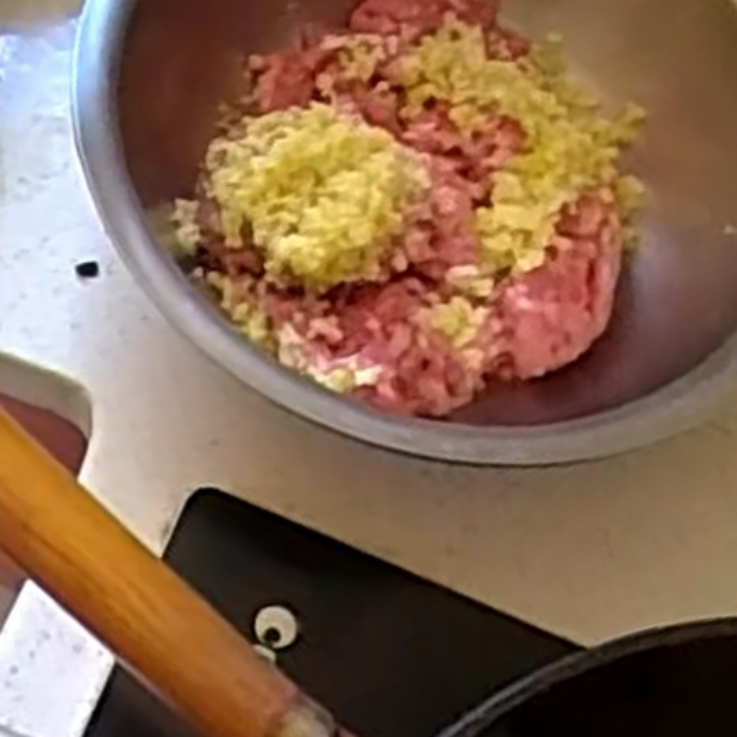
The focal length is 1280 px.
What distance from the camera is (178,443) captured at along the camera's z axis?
0.547 m

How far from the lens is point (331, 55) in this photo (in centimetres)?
58.3

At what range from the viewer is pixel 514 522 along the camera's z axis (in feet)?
1.851

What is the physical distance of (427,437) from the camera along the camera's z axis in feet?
1.504

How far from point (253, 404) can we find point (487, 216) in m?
0.129

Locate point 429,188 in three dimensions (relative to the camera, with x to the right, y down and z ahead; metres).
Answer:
(0.024, -0.076, 0.550)

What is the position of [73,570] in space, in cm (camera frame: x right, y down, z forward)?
(-8.3, 5.7, 35.5)

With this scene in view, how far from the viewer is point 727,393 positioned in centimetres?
48.7

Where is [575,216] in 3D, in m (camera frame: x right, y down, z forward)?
(0.085, -0.065, 0.567)

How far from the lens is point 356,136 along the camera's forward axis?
1.775 ft

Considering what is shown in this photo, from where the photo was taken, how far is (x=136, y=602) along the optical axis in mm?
355

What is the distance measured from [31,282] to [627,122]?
11.35 inches

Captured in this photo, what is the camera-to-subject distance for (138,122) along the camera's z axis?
0.641 meters

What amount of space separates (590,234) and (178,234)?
17.7 cm

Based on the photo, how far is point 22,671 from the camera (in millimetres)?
498

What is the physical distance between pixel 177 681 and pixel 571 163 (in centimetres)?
31.4
